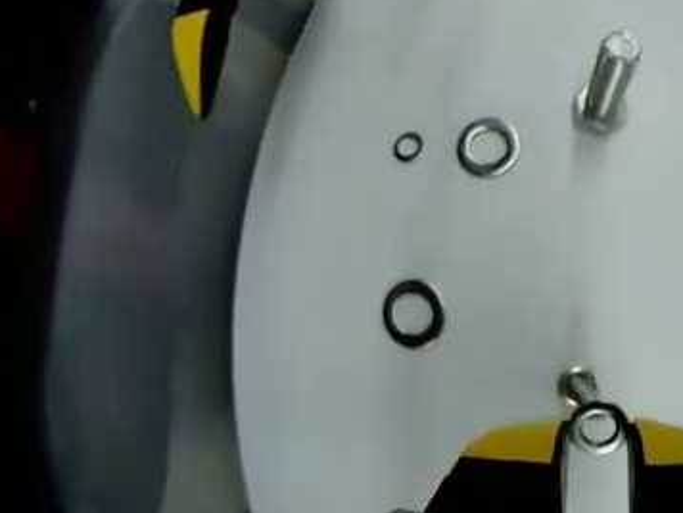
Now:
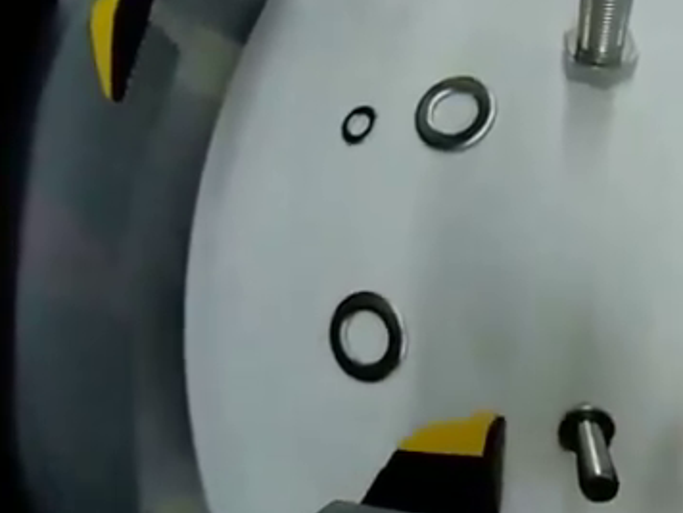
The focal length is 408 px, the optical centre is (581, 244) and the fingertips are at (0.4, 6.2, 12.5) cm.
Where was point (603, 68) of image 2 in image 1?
[603, 124]
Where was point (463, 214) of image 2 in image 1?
[492, 230]
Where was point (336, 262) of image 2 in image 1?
[389, 255]
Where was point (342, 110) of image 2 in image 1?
[393, 133]
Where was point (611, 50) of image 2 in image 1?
[610, 113]
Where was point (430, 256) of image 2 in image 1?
[466, 256]
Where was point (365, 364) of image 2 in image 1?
[411, 334]
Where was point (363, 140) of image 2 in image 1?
[411, 160]
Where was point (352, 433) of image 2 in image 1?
[393, 390]
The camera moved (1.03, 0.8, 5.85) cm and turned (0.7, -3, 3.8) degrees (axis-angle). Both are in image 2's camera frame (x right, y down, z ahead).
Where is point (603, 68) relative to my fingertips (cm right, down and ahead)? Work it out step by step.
In image 1: (603, 124)
Lens distortion: too large to triangulate
Depth ≈ 15.7 cm
Right of the camera ≈ 0.9 cm
Down from the camera ≈ -7.3 cm
From the fingertips = (right, down, depth) − fingertips = (0.9, -7.3, 15.7) − (0.4, 6.2, 12.5) = (0.5, -13.5, 3.2) cm
Between the fingers? no
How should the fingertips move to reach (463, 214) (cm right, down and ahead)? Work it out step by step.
In image 1: (492, 230)
Lens distortion: small
Corrected for the turn = (492, 230) rotated by (-0.7, 3, -3.8) degrees = (514, 240)
Disparity in x = 514 − 463 = 51 px
Pixels from centre = 514 − 581 = -67 px
Depth = (focal length × move right − pixels from centre × move ahead) ÷ disparity = (408 × 1.03 − (-67) × 5.85) ÷ 51 = (420.24 − (-391.95)) ÷ 51 = 812.19 ÷ 51 = 15.9 cm
Right of the camera = (x − centre x) × depth ÷ focal length = (463 − 581) × 15.9 ÷ 408 = -4.6 cm
Down from the camera = (y − centre y) × depth ÷ focal length = (214 − 244) × 15.9 ÷ 408 = -1.2 cm
From the fingertips = (right, down, depth) − fingertips = (-4.6, -1.2, 15.9) − (0.4, 6.2, 12.5) = (-5.0, -7.4, 3.4) cm
Between the fingers? no
